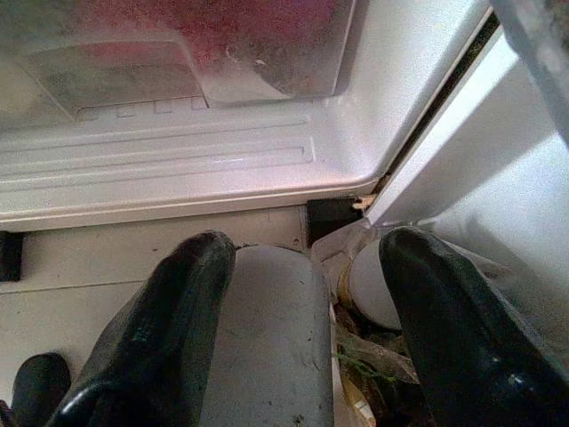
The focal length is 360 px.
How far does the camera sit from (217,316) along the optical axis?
0.293 ft

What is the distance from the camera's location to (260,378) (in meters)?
0.10

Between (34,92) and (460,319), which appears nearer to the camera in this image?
(460,319)

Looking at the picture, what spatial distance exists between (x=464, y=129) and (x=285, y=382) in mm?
150

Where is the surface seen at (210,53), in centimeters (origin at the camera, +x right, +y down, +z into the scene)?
(-8.4, -17.7, 41.1)

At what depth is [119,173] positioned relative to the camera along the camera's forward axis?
0.43 m

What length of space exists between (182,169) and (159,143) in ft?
0.13

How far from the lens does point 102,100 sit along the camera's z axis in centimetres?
43.0

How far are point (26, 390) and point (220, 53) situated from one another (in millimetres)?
534

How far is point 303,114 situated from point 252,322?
1.151ft

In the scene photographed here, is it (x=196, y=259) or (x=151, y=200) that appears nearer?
(x=196, y=259)

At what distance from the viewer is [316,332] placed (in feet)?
0.36

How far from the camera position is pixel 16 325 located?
0.53m

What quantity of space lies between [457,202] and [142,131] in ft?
1.13

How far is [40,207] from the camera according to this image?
48.1 centimetres

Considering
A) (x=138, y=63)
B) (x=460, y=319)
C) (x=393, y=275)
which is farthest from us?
(x=138, y=63)

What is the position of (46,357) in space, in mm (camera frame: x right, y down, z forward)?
(-344, 215, 520)

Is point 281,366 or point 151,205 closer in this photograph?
point 281,366

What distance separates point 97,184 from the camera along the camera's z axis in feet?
1.48

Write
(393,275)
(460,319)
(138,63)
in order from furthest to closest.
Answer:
(138,63)
(393,275)
(460,319)

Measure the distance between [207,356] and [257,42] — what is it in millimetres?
388

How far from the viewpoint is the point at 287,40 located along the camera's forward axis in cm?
40.3

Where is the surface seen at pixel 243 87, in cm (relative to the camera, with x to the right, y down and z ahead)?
(-4.8, -14.3, 42.5)
